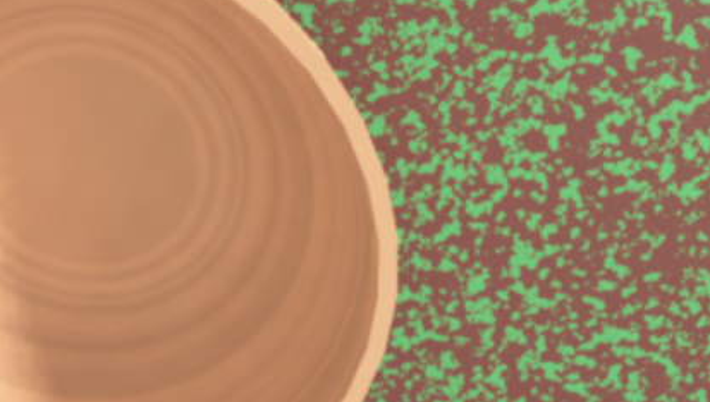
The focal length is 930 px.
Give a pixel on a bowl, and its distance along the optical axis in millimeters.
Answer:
(31,222), 198 millimeters

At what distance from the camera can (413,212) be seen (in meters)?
0.206

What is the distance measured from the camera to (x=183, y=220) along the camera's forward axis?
0.656ft

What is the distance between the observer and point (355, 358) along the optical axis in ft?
0.543

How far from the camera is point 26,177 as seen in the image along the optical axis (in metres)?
0.194

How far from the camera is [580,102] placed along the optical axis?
197 mm
